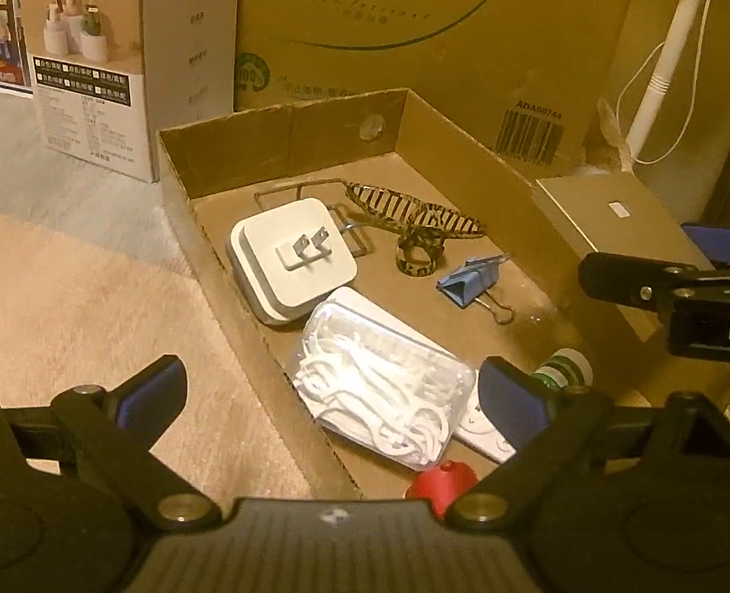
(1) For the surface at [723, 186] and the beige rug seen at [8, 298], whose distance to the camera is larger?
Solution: the surface at [723, 186]
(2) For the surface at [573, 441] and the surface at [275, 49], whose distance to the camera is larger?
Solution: the surface at [275, 49]
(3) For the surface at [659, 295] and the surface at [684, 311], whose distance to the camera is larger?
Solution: the surface at [659, 295]
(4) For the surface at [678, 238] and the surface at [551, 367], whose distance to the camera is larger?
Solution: the surface at [551, 367]
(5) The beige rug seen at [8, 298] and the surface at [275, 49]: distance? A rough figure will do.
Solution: 30cm
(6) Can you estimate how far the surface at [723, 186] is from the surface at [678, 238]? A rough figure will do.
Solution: 78cm
